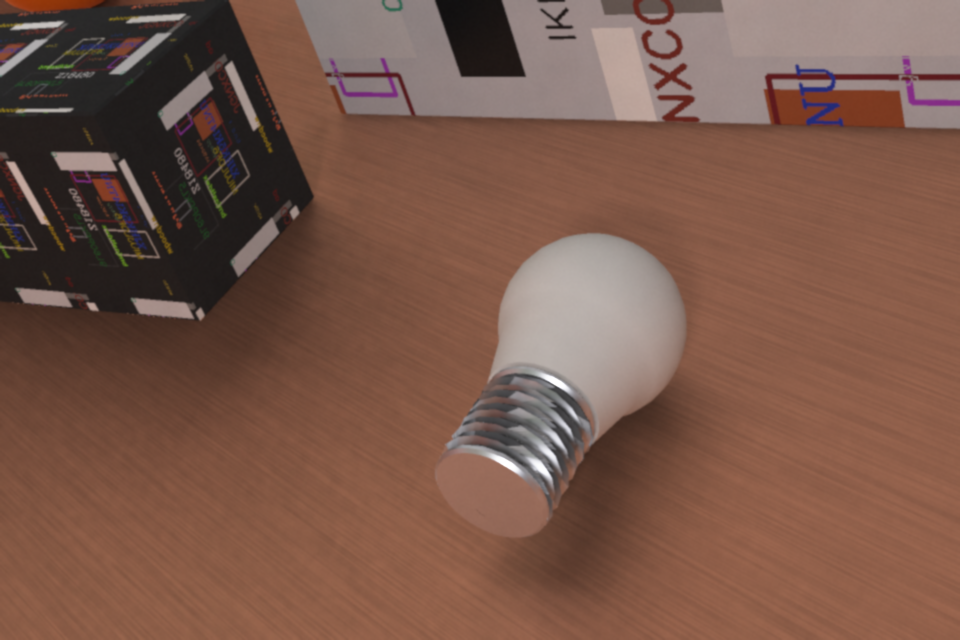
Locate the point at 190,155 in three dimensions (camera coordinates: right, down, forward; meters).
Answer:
(-0.082, -0.047, 0.406)

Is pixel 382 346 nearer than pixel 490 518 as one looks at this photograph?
No

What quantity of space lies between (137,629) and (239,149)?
15.9 centimetres

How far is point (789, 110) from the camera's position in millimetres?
399

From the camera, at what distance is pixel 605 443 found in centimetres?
32.0

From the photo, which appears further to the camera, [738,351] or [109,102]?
[109,102]

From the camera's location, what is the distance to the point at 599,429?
0.980ft

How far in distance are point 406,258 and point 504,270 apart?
34mm

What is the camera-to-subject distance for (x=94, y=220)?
406 mm

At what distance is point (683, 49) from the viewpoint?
0.404 metres

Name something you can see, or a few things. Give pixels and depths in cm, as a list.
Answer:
- bulb (561, 377): 29.3 cm

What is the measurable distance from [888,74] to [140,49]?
0.204 metres

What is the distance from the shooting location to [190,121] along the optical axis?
0.405 metres

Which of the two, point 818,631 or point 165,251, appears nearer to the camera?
point 818,631

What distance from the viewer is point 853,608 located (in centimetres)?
26.3

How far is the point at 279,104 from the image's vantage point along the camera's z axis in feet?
1.704

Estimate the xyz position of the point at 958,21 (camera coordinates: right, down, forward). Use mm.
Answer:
(119, -74, 356)
